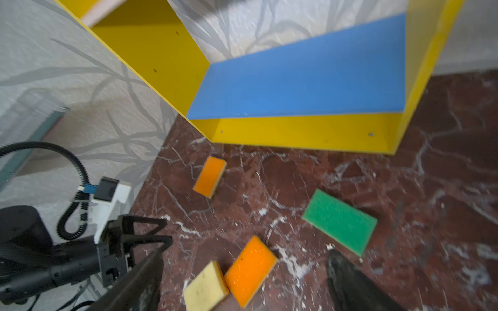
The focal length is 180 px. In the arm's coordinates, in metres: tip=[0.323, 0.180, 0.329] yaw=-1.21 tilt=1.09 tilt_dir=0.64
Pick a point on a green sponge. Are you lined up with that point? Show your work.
Green sponge: pixel (339, 222)
Going straight down, the gripper lands at: (321, 268)
Error right in the image ≈ 0.051 m
Error up in the image ≈ 0.073 m
Image right, in the arm's axes = (cos(yaw), sin(yaw)) = (cos(-1.21), sin(-1.21)) = (0.353, -0.936)
Image up, in the arm's axes = (-sin(yaw), cos(yaw)) = (0.936, 0.353)
Move = error right × image right + error up × image up = 0.051 × (0.353, -0.936) + 0.073 × (0.936, 0.353) = (0.086, -0.022) m
New position = tip + move = (0.323, 0.180) + (0.086, -0.022) = (0.409, 0.158) m
Length of the move = √(0.086² + (-0.022)²) = 0.089 m
Lined up (within 0.02 m)? 0.089 ≥ 0.02, so no
